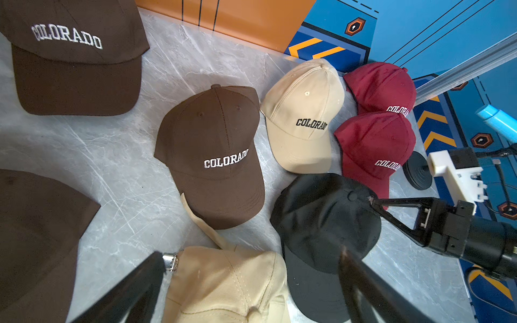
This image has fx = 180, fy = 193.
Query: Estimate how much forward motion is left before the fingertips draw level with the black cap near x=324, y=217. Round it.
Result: 16 centimeters.
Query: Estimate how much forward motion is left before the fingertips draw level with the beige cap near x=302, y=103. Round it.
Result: 31 centimeters.
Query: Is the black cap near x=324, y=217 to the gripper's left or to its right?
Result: Right.
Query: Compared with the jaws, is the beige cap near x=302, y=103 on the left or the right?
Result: Right.
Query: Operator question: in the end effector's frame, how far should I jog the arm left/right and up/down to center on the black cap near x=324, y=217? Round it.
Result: Right 12 centimeters and down 13 centimeters.
